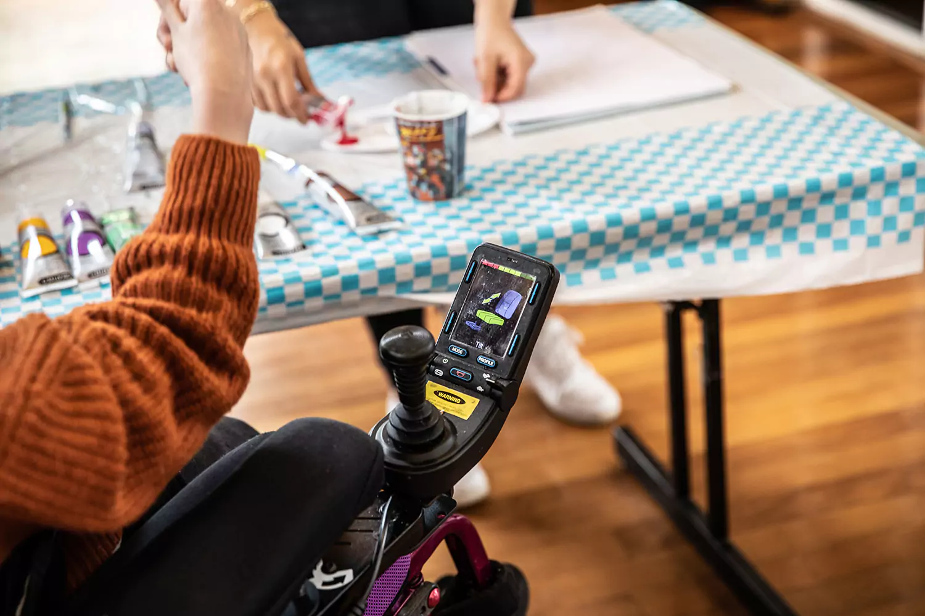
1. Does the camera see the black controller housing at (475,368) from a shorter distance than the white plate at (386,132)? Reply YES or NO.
YES
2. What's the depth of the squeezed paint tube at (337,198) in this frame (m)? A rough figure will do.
1.3
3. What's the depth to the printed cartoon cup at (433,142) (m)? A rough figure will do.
1.3
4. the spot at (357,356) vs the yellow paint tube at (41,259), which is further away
spot at (357,356)
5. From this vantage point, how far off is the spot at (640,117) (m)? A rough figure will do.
1.4
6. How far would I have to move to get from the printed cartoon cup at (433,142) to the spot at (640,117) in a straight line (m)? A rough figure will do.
0.3
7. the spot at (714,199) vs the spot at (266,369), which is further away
spot at (266,369)
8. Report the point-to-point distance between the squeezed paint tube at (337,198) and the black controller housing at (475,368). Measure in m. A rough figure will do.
0.3
